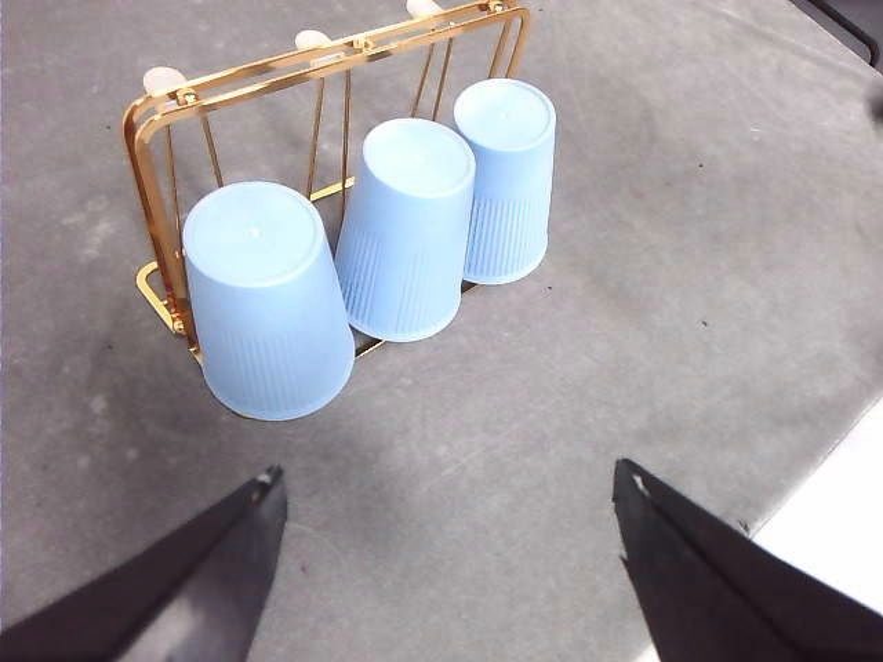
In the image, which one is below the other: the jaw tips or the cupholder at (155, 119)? The jaw tips
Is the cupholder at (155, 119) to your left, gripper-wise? Yes
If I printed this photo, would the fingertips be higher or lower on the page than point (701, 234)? Lower
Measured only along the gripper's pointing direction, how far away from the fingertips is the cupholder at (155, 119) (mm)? 163
